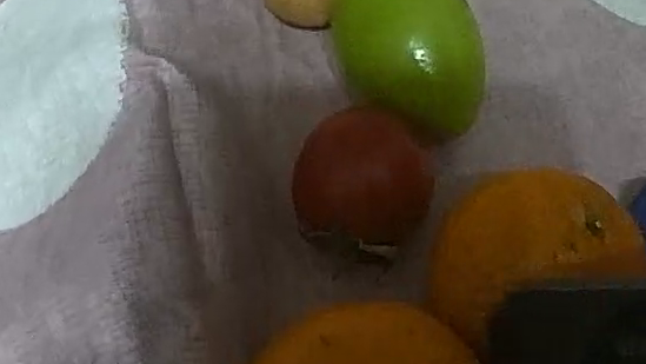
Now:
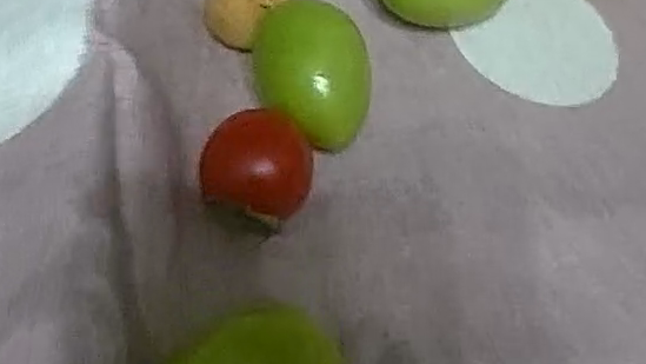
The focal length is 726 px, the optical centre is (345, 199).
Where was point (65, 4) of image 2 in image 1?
[92, 19]
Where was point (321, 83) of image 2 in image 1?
[420, 54]
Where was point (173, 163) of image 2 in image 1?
[258, 198]
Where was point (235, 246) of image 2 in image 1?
[350, 290]
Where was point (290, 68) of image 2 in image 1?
[379, 46]
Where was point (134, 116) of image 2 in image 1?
[200, 150]
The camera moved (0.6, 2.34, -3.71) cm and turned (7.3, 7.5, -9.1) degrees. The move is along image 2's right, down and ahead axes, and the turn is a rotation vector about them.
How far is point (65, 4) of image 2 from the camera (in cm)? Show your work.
Same point in image 1: (92, 19)
Lens distortion: too large to triangulate
Depth: about 19.0 cm
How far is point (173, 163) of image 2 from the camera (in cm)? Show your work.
Same point in image 1: (258, 198)
Lens distortion: small
Corrected for the turn = (258, 198) rotated by (-7.3, -7.5, 9.1) degrees = (153, 270)
Disparity in y = 270 - 163 = 107 px
Pixels from centre = 270 - 199 = 71 px
Depth = (focal length * move down - pixels from centre * move ahead) / disparity = (726 * 2.34 - 71 * (-3.71)) / 107 = (1698.84 - (-263.41)) / 107 = 1962.25 / 107 = 18.3 cm
